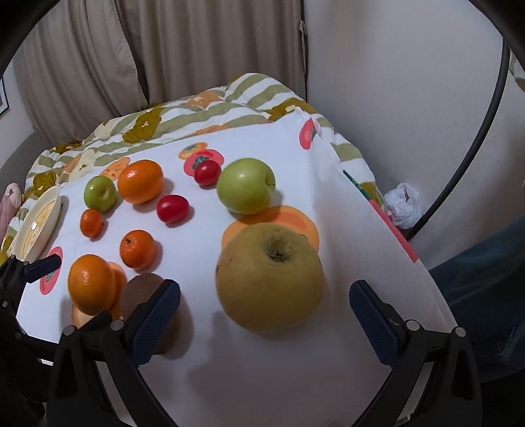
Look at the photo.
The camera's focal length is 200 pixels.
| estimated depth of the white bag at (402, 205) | 20.7 in |
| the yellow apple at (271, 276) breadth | 2.5 in |
